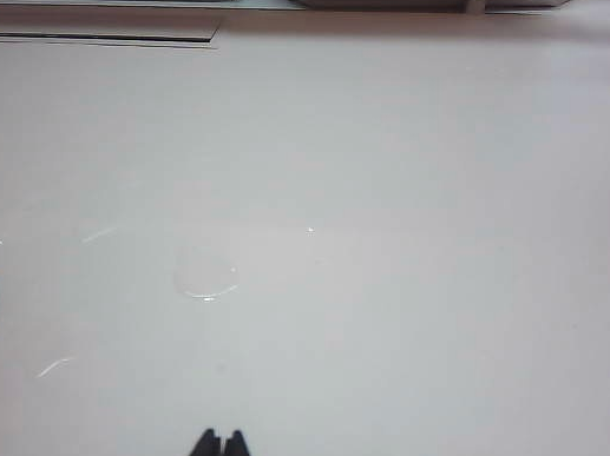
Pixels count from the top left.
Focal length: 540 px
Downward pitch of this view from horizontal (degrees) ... 37
